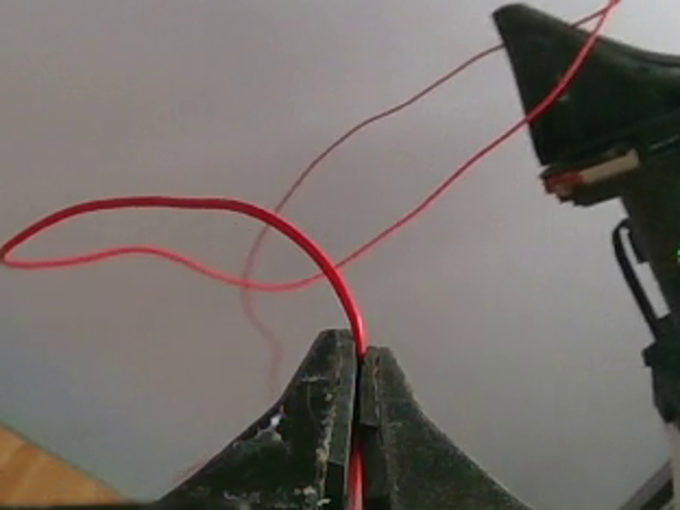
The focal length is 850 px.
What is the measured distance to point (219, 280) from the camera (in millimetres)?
810

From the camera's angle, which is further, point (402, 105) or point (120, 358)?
point (120, 358)

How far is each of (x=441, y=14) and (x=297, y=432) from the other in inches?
25.34

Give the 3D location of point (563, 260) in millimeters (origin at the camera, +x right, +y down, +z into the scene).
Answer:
(202, 5, 765)

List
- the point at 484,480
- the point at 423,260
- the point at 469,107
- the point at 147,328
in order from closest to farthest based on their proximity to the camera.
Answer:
the point at 484,480, the point at 469,107, the point at 423,260, the point at 147,328

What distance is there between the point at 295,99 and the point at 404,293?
203 millimetres

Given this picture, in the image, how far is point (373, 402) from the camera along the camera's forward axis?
111 millimetres

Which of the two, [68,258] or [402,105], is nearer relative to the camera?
[402,105]

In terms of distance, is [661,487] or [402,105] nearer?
[402,105]

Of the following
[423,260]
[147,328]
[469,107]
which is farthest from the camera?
[147,328]

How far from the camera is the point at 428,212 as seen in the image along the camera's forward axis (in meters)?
0.759

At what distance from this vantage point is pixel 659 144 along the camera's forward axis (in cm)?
38.0

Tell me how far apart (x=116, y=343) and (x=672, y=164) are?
609 millimetres

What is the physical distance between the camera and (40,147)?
0.776m

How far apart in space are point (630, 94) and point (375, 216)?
396 millimetres

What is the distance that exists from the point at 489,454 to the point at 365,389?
76.3 centimetres

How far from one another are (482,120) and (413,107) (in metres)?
0.061

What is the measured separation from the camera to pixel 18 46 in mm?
744

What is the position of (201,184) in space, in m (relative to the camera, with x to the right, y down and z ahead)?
(-0.125, -0.064, 0.774)

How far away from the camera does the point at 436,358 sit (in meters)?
0.811

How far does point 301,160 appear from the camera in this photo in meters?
0.755

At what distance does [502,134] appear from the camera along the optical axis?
0.729 metres

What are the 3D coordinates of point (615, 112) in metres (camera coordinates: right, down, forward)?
(0.128, -0.066, 0.392)
